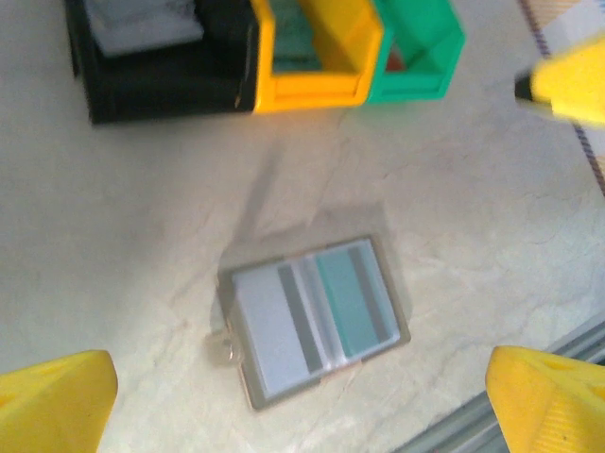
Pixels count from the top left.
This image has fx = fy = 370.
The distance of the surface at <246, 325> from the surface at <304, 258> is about 7.4 cm.
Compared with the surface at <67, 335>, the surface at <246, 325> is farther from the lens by 4.6 cm.
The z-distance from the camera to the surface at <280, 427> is 27.2 cm.
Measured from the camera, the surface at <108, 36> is 27.8 cm away.
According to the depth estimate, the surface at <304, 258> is 31.1 cm from the camera.
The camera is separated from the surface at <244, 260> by 29.4 cm.
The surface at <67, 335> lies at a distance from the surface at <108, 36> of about 21.8 cm.
